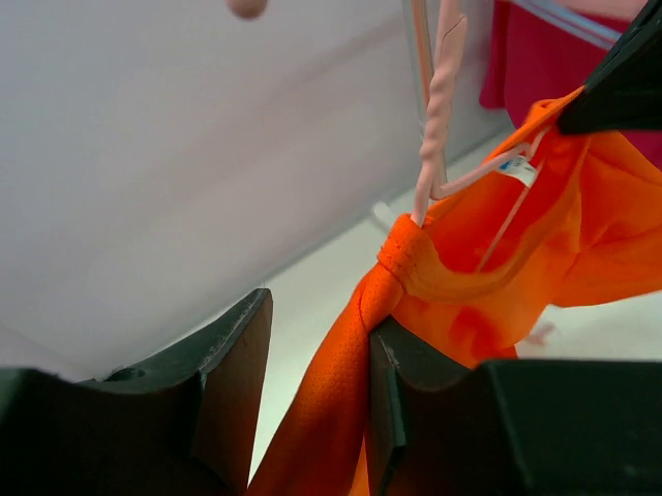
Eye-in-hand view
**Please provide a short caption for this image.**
Robot gripper handling an orange garment on a hanger

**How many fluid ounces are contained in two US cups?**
16 US fluid ounces

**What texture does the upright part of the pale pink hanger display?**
A twisted, rope-like spiral

**Could you check if the spot at <628, 157> is closer to the camera than 0.5 m?**
Yes

**How much distance separates the camera from the spot at <619, 135> in metres?**
Maybe 0.240 m.

**Give me the depth of the white neck label seen at <517, 168>. [metres]**
The camera is 0.199 m from the white neck label seen at <517, 168>.

**What's the z-distance of the t-shirt seen at <341, 351> from the camera in metres?**
It's 0.113 m away.

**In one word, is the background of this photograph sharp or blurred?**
Blurred

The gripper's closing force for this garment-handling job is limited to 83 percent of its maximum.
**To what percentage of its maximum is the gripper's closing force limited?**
The gripper's closing force is limited to 83 percent of its maximum.

